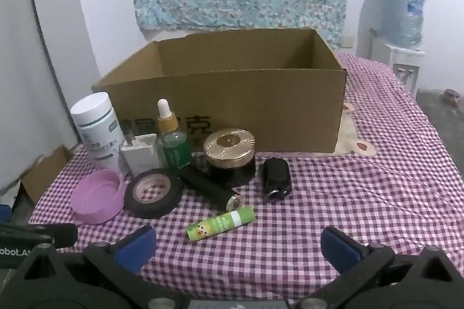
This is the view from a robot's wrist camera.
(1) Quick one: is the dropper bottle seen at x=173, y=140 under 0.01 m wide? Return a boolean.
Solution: false
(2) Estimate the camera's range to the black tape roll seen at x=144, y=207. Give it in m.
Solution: 0.288 m
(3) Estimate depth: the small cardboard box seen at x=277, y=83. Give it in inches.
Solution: 11.0 in
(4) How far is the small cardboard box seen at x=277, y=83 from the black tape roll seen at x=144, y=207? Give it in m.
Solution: 0.209 m
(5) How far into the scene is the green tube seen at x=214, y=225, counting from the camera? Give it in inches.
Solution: 10.2 in
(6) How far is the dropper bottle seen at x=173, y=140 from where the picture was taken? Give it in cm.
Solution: 29.6 cm
